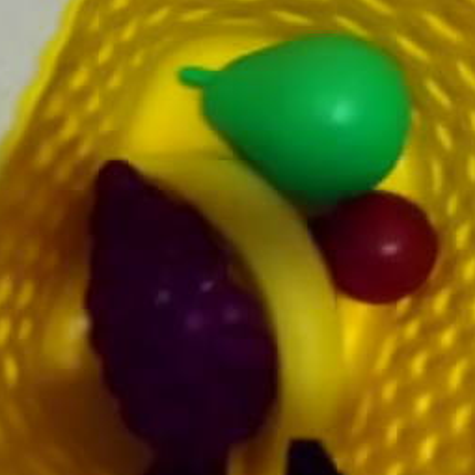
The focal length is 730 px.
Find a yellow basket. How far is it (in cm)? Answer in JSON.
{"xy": [449, 351], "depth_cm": 26.5}
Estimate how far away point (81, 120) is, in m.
0.227
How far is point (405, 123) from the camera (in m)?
0.253
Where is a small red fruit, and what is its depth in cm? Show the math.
Location: (375, 235)
Endpoints: (329, 269), (430, 224)
Apparent span = sqrt((430 - 329)**2 + (269 - 224)**2) = 111 px
Physical span ~ 4.2 cm
Depth = focal length * physical span / apparent span = 730 * 4.2 / 111 = 27.6 cm
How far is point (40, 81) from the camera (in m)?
0.175
